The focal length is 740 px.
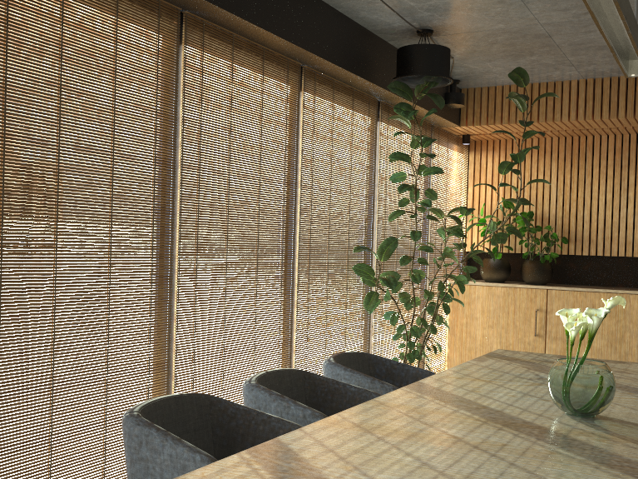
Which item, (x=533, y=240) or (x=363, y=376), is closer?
(x=363, y=376)

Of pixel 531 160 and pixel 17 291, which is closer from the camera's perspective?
pixel 17 291

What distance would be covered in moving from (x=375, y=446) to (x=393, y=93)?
4637 mm

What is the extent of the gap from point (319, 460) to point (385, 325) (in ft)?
16.2

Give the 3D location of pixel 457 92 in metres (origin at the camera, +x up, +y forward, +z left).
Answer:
(1.66, 8.38, -1.56)

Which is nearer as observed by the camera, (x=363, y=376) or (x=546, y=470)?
(x=546, y=470)

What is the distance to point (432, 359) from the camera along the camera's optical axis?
28.2ft

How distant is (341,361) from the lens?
191 inches

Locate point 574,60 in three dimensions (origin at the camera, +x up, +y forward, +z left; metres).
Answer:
(1.70, 7.10, -2.43)

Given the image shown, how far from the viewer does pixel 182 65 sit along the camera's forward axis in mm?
4559

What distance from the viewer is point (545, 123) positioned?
319 inches

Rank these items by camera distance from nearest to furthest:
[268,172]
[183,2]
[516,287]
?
[183,2]
[268,172]
[516,287]

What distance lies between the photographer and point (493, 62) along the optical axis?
725 cm

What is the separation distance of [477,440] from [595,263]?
267 inches

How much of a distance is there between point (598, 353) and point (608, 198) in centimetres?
186

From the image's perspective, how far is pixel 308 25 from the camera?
5409mm

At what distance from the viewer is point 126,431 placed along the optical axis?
306 centimetres

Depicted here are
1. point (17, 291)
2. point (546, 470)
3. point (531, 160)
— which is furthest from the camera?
point (531, 160)

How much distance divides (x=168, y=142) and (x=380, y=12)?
2.30 meters

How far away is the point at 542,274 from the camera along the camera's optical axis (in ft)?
28.4

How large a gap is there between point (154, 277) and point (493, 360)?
2289mm

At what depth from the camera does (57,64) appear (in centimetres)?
371

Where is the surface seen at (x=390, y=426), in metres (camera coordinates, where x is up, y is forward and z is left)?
(-0.76, 2.99, -0.29)
